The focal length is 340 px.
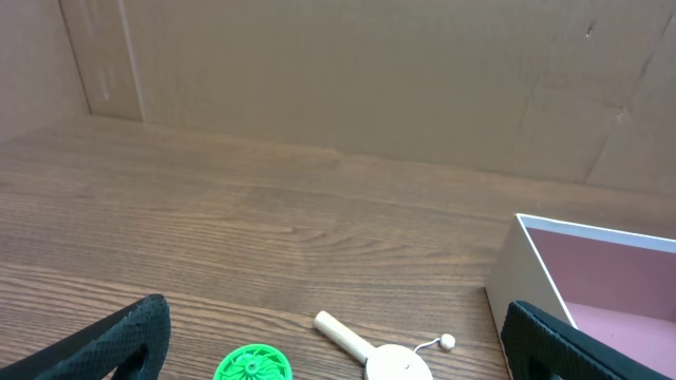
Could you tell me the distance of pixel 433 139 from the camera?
0.593 metres

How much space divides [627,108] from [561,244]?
380 millimetres

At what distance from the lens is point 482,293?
347 mm

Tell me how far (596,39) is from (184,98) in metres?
0.660

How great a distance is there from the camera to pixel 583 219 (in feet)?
1.643

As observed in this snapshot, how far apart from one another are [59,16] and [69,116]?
0.163m

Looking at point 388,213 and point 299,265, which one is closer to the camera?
point 299,265

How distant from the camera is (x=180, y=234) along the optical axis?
376mm

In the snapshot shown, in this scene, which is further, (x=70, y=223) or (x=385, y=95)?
(x=385, y=95)

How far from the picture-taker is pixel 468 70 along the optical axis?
1.744ft

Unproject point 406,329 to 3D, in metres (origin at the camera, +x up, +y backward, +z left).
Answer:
(-0.121, -0.299, -0.058)

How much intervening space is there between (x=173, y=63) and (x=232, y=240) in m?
0.373

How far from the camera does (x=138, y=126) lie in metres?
0.622

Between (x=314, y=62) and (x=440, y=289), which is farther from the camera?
(x=314, y=62)

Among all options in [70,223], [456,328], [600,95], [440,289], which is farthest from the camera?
[600,95]

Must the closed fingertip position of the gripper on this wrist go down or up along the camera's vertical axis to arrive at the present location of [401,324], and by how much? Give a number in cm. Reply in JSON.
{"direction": "down", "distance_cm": 8.4}

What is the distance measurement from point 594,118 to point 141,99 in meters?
0.775

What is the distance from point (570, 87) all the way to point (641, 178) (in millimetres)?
224

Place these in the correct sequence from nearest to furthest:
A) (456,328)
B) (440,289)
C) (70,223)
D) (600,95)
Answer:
(456,328) → (440,289) → (70,223) → (600,95)

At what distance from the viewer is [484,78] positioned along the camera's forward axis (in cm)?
53.5

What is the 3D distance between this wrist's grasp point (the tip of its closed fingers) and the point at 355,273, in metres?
0.263

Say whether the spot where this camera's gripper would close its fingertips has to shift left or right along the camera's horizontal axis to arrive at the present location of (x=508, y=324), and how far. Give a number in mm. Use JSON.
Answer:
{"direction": "right", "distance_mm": 48}

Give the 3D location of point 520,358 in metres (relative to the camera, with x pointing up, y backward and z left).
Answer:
(-0.043, -0.087, -0.046)

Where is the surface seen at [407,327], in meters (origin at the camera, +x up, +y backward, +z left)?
(-0.120, -0.301, -0.060)

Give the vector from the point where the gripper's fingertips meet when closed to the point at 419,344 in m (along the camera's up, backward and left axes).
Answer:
(-0.095, -0.192, -0.069)

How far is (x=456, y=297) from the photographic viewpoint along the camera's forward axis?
0.339 m

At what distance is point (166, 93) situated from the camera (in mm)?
604
